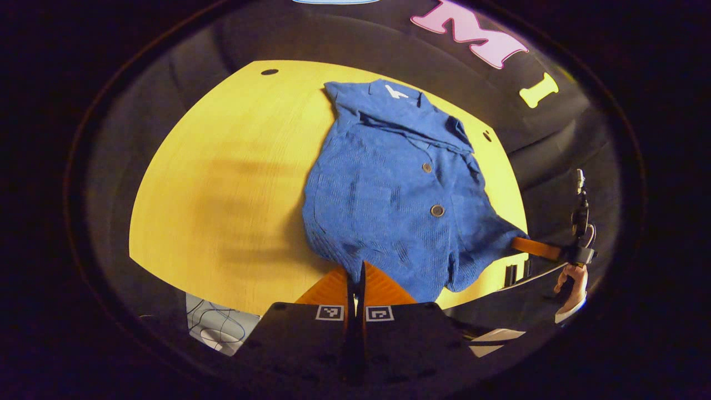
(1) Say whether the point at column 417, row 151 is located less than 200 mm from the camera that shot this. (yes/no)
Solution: No
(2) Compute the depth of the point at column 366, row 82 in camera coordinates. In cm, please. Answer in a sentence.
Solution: The point at column 366, row 82 sits 41.8 cm from the camera.
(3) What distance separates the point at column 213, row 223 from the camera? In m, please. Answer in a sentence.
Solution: The distance between the lens and the point at column 213, row 223 is 0.184 m.
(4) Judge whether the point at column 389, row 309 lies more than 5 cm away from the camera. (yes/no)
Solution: Yes
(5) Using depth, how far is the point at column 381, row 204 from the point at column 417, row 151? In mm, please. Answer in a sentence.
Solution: The vector from the point at column 381, row 204 to the point at column 417, row 151 has a length of 160 mm.
